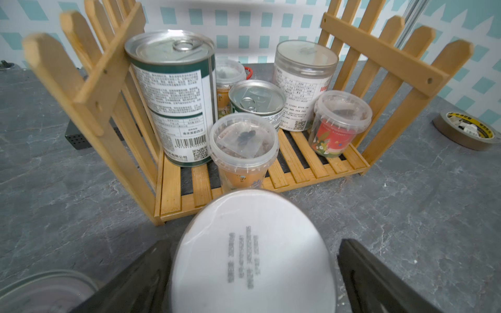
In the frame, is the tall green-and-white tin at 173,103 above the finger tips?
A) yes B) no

A) yes

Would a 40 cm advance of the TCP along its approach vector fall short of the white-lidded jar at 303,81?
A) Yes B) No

B) No

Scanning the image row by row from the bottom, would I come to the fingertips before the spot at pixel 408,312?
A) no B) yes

A) no

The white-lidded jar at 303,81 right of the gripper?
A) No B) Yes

B) Yes

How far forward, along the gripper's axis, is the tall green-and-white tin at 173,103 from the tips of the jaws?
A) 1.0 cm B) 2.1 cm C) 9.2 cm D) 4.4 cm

C) 9.2 cm

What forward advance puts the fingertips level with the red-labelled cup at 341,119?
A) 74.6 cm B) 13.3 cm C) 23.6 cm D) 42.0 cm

B) 13.3 cm

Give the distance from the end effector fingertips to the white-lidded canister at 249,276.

1.2 cm

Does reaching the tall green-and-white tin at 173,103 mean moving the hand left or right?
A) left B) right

A) left

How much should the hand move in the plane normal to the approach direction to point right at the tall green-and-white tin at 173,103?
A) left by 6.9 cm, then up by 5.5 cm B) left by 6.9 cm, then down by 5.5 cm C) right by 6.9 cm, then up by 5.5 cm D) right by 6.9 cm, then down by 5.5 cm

A) left by 6.9 cm, then up by 5.5 cm

